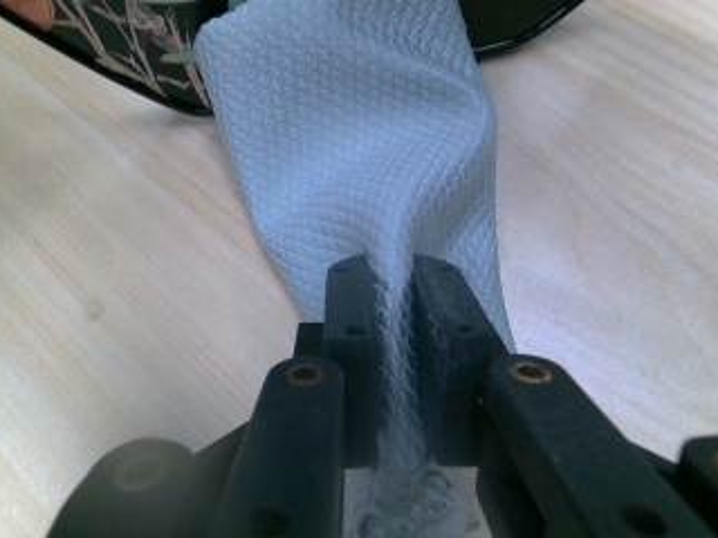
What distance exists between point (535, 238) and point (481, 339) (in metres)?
0.06

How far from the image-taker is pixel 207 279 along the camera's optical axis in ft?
0.44

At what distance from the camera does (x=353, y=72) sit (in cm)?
10.7

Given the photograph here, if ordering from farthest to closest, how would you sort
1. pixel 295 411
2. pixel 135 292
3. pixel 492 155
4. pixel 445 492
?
pixel 135 292 → pixel 492 155 → pixel 445 492 → pixel 295 411

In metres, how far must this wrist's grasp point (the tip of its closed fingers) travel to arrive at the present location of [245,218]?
0.05

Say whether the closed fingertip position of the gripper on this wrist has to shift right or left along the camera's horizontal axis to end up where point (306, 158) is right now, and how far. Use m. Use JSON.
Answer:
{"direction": "left", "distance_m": 0.019}

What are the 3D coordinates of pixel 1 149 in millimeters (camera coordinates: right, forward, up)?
(-114, 152, 38)

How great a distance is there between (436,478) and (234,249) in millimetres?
80

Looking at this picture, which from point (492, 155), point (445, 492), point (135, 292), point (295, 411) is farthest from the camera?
point (135, 292)

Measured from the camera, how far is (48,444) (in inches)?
4.91

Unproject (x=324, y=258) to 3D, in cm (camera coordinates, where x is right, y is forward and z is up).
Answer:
(-0.7, 10.4, 0.2)

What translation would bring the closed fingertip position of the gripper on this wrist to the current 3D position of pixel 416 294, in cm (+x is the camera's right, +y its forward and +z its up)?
(0.4, -2.5, 0.2)

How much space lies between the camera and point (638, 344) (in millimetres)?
119

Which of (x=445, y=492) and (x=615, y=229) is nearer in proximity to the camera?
(x=445, y=492)

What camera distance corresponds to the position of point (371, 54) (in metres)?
0.10

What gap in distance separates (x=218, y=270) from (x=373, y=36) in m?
0.07

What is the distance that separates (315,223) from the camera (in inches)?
4.25

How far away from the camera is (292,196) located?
0.380ft

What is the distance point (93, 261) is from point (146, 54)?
0.06m

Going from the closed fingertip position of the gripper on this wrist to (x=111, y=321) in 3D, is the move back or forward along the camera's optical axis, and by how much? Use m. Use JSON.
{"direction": "forward", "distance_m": 0.020}

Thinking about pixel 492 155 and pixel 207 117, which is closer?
pixel 492 155

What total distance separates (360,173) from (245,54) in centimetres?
3.5

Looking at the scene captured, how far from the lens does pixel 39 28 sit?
120mm

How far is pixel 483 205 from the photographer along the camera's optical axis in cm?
11.6

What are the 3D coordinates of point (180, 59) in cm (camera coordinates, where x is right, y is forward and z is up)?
(-4.9, 13.2, 5.8)

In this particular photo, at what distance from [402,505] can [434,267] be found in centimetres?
4.4

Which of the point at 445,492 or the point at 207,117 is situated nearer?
the point at 445,492
